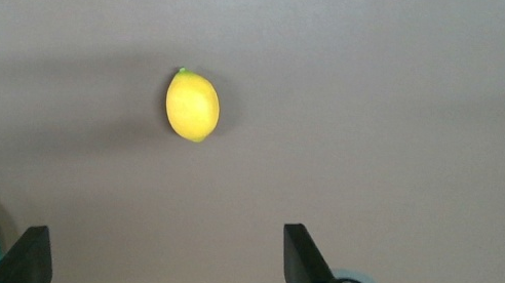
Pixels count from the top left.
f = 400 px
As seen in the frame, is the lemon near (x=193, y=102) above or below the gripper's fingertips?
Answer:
Above.
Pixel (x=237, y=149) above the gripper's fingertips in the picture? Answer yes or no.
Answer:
Yes.
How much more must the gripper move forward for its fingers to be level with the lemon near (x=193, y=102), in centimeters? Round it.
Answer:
30 centimeters forward.
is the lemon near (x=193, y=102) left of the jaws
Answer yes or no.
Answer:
no
